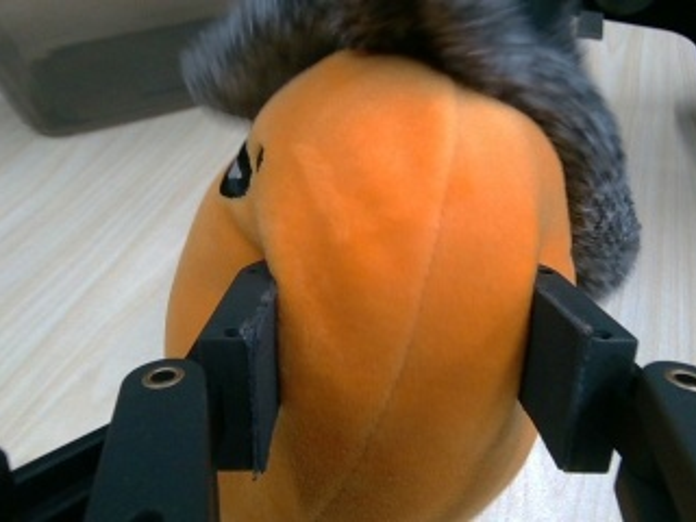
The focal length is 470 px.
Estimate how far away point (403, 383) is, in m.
0.077
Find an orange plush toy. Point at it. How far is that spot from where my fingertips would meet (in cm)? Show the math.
Where the fingertips would meet: at (395, 288), depth ≈ 11.2 cm
Orange plush toy: at (392, 190), depth ≈ 7.7 cm
Forward = object depth − fingertip depth = 7.7 − 11.2 = -3.5 cm
Right of the fingertips ≈ -0.4 cm
Down from the fingertips ≈ -1.8 cm
Distance = √(forward² + right² + down²) = √((-3.5)² + (-0.4)² + (-1.8)²) = 4.0 cm
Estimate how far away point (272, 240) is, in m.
0.083
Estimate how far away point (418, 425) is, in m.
0.079
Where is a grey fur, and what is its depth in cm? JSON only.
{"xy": [475, 38], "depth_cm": 8.2}
